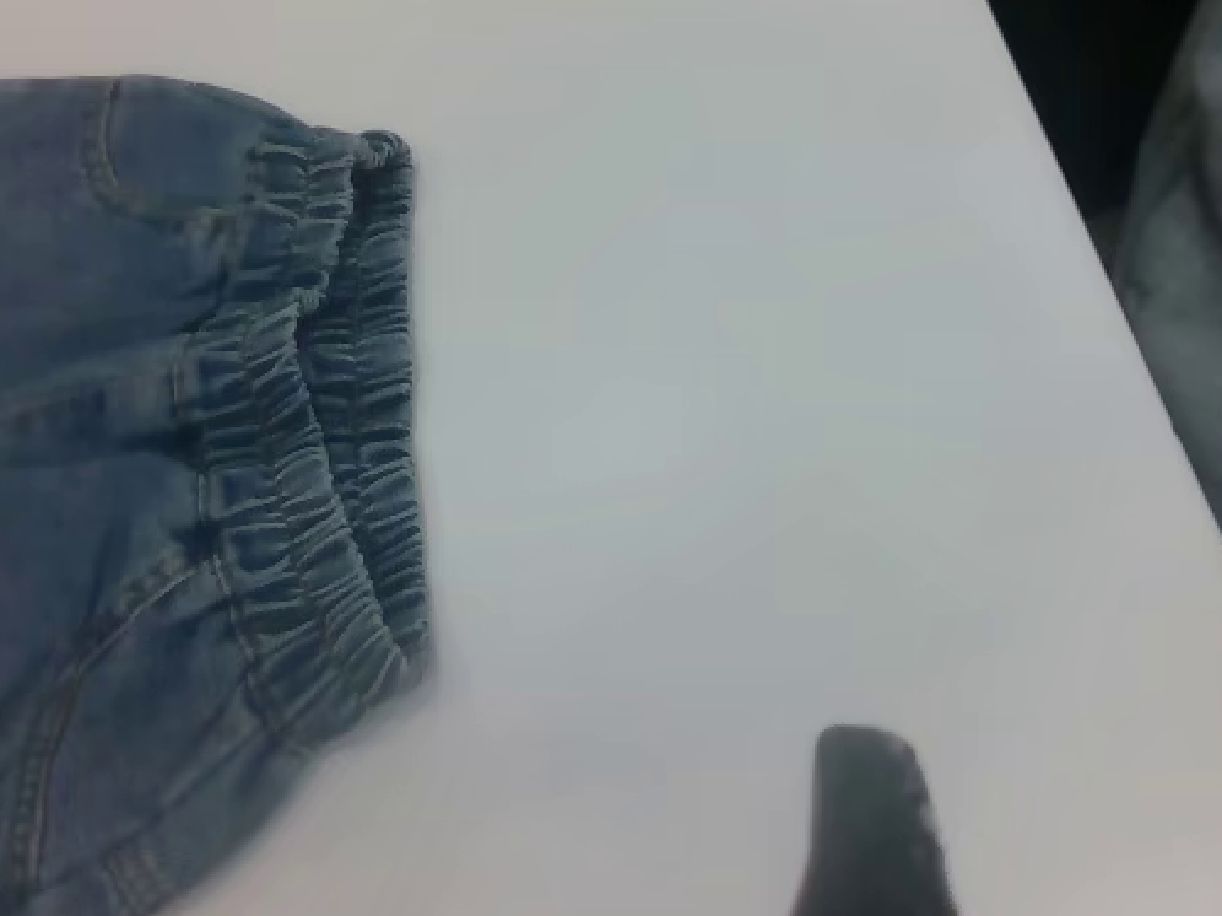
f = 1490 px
Q: I'm about to grab the waistband. How wide is it? Roughly is fine.
A: 67 millimetres.
